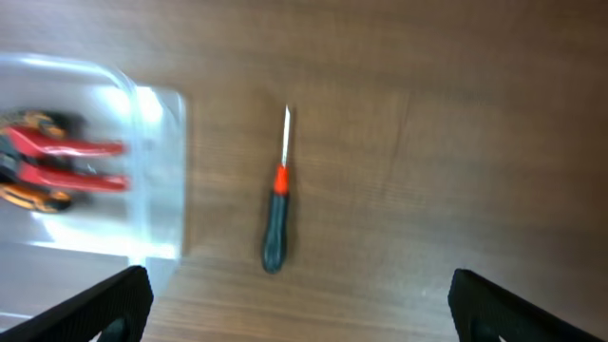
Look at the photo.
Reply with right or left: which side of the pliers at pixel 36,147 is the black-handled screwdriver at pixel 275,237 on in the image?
right
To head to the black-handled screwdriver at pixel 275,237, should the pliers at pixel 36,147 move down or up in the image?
down
